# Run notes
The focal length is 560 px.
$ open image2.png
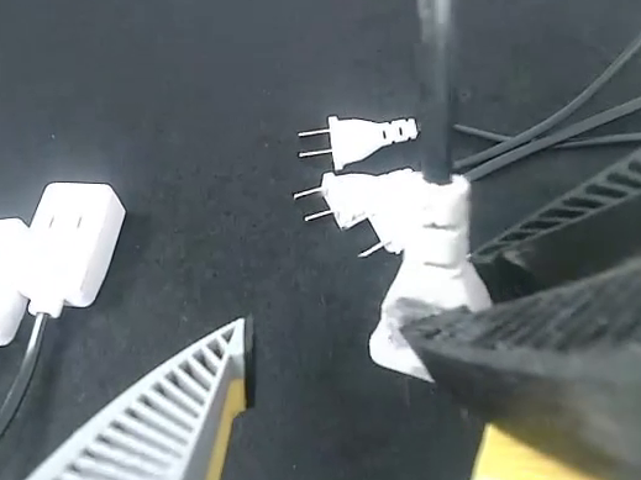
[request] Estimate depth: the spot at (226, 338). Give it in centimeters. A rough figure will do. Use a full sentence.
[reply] The spot at (226, 338) appears at a camera distance of 12 centimetres.
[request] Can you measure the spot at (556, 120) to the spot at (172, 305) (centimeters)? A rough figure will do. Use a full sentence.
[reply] The real-world distance between the spot at (556, 120) and the spot at (172, 305) is approximately 21 centimetres.
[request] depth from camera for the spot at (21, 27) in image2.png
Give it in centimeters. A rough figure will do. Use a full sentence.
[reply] The distance between the lens and the spot at (21, 27) in image2.png is 38 centimetres.
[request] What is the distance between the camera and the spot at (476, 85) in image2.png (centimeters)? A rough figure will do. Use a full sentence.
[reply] The estimated depth of the spot at (476, 85) in image2.png from the camera is 31 centimetres.
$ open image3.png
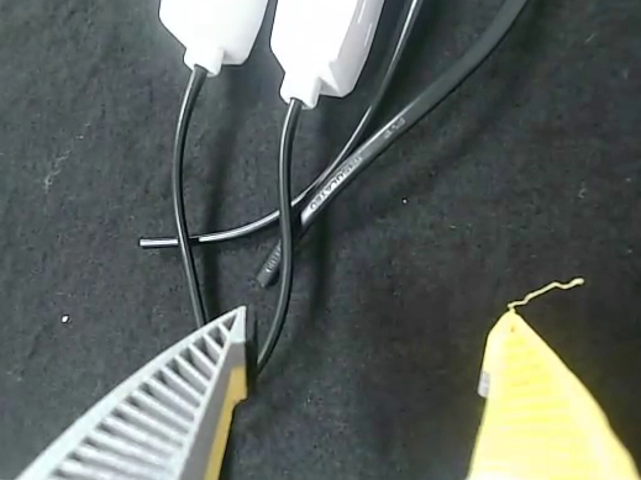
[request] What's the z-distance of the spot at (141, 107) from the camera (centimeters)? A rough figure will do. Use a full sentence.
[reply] The spot at (141, 107) is at a depth of 20 centimetres.
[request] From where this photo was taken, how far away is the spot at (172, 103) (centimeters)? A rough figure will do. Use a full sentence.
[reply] The camera is separated from the spot at (172, 103) by 20 centimetres.
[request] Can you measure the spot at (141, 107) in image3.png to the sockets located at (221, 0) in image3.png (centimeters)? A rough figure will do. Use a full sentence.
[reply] Measured in 3D, the distance from the spot at (141, 107) in image3.png to the sockets located at (221, 0) in image3.png is 5 centimetres.
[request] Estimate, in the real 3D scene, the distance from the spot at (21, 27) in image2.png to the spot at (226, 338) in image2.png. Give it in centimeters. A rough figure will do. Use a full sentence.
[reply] Measured in 3D, the distance from the spot at (21, 27) in image2.png to the spot at (226, 338) in image2.png is 36 centimetres.
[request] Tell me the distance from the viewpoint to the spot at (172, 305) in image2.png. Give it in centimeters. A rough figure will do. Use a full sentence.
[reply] The photo places the spot at (172, 305) in image2.png at a depth of 24 centimetres.
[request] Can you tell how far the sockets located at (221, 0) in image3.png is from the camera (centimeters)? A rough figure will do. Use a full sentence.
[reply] From the lens, the sockets located at (221, 0) in image3.png is about 17 centimetres away.
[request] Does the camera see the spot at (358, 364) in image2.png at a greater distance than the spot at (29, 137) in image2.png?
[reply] no
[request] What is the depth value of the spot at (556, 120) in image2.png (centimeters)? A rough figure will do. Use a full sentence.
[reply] The z-distance from the camera to the spot at (556, 120) in image2.png is 29 centimetres.
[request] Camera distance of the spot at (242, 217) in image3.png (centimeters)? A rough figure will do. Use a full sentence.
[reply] The depth of the spot at (242, 217) in image3.png is 18 centimetres.
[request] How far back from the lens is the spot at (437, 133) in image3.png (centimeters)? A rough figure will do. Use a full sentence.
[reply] The spot at (437, 133) in image3.png appears at a camera distance of 16 centimetres.
